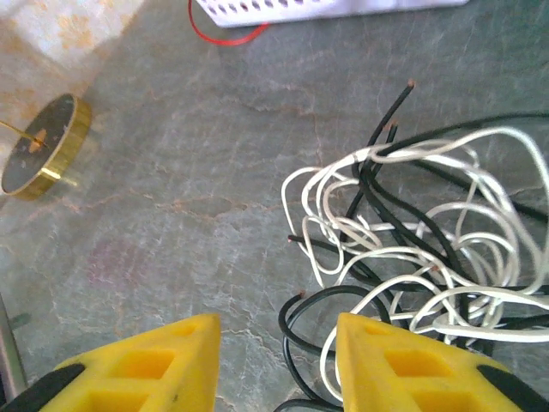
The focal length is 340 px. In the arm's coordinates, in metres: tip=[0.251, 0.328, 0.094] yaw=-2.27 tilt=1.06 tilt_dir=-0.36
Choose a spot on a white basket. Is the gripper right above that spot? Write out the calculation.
White basket: pixel (227, 13)
Where the gripper would land: (367, 353)
Error right in the picture ≈ -0.086 m
Error up in the picture ≈ 0.299 m
Picture right, in the arm's axes = (cos(yaw), sin(yaw)) = (cos(-2.27), sin(-2.27)) = (-0.644, -0.765)
Picture up, in the arm's axes = (-sin(yaw), cos(yaw)) = (0.765, -0.644)
Move = error right × picture right + error up × picture up = -0.086 × (-0.644, -0.765) + 0.299 × (0.765, -0.644) = (0.284, -0.127) m
Goal = tip + move = (0.251, 0.328) + (0.284, -0.127) = (0.535, 0.201) m
Distance to move = √(0.284² + (-0.127)²) = 0.311 m
Lined up (within 0.02 m)? 0.311 ≥ 0.02, so no
